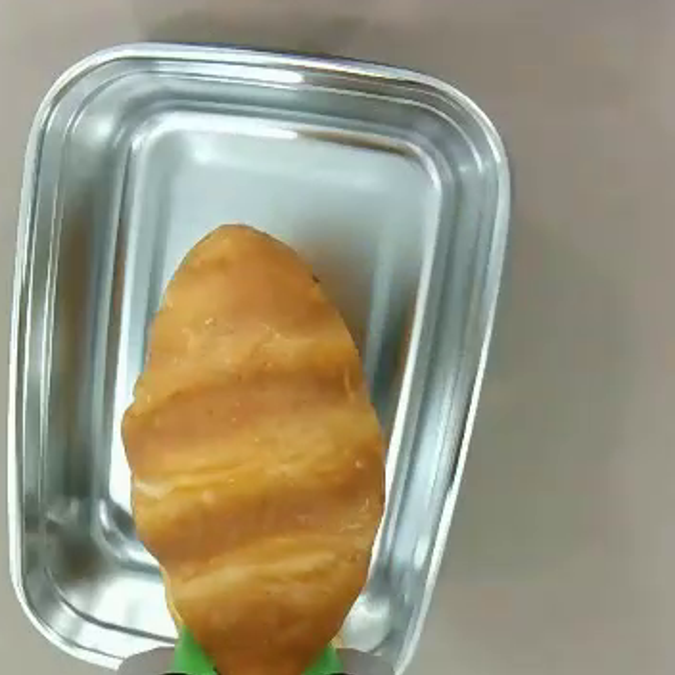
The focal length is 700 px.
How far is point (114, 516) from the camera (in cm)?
24.9
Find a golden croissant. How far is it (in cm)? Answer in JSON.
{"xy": [256, 468], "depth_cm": 10.9}
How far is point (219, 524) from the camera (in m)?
0.110
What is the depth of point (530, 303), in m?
0.218
